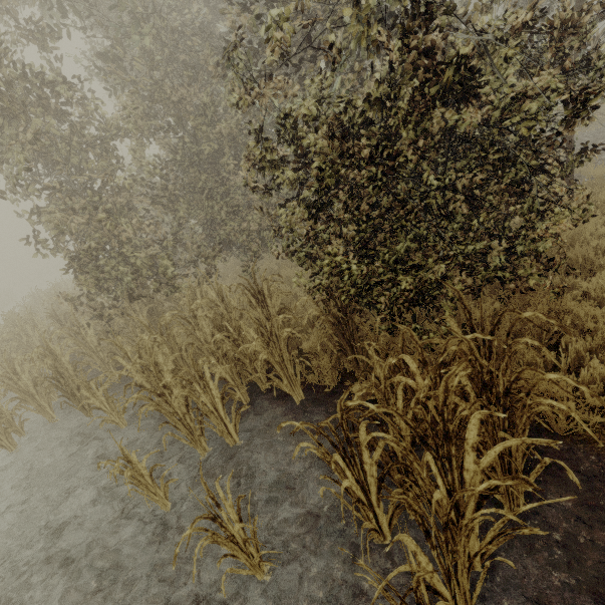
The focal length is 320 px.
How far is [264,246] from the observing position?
1119cm

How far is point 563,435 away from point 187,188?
9264 mm

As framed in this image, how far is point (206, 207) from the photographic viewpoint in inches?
323

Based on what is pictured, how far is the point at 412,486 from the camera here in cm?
284

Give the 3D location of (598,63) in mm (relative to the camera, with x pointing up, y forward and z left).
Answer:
(2269, 3153, -2814)

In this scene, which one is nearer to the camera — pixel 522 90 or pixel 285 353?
pixel 522 90

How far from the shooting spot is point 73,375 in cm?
654

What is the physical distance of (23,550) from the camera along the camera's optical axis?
4.25 meters

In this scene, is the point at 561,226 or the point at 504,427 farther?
the point at 561,226

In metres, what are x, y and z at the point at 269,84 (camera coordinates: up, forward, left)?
(2.25, 3.38, 0.35)

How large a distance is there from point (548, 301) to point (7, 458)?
10.0 meters

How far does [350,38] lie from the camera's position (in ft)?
16.0

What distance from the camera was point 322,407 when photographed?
4656 mm

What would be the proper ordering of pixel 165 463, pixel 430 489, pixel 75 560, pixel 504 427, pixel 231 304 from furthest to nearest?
1. pixel 231 304
2. pixel 165 463
3. pixel 75 560
4. pixel 504 427
5. pixel 430 489

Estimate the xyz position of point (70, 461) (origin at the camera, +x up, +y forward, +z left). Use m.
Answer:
(-2.87, 5.67, 4.20)

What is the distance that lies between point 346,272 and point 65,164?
22.0ft

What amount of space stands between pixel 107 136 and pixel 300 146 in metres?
5.55

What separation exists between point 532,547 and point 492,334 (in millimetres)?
1693

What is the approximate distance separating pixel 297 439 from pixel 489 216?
11.9 feet

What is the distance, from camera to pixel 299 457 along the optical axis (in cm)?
405

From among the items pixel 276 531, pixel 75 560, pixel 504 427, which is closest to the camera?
pixel 504 427

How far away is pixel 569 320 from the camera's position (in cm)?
374

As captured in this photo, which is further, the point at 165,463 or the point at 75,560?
the point at 165,463
